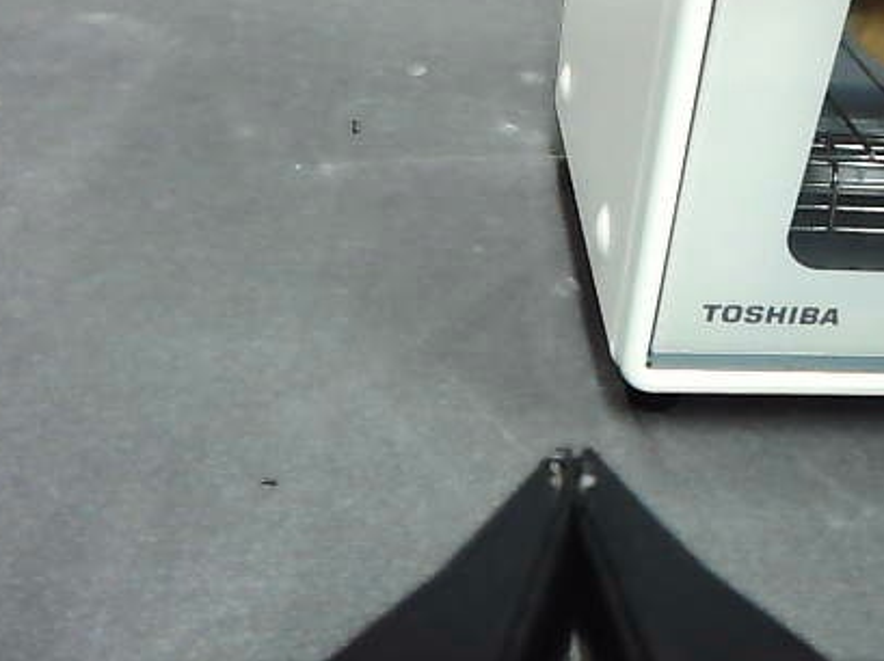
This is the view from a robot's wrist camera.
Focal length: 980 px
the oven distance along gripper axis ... 14.7 cm
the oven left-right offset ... right by 5.6 cm
